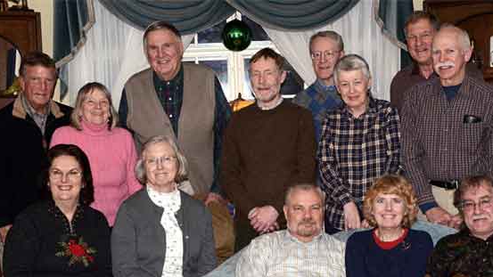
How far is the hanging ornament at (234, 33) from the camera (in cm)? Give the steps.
Opposite edges: (236, 18), (236, 51)
True size ≈ 23.7 cm
Size in pixels = 51 - 18 = 33 px
Focal length ≈ 750 px
Distance from the camera = focal length · true size / size in pixels = 750 · 23.7 / 33 = 538.6 cm
